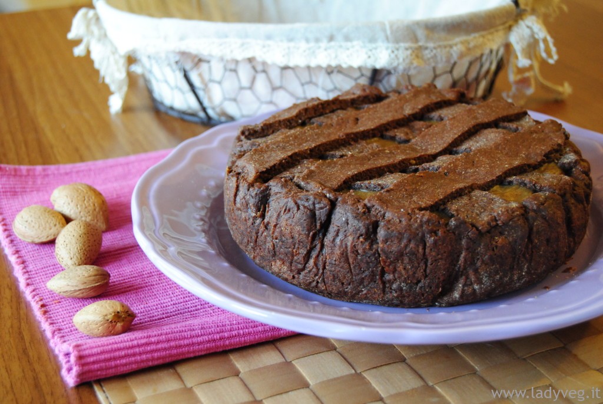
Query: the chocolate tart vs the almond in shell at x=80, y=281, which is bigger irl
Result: The chocolate tart
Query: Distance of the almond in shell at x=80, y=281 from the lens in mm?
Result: 522 millimeters
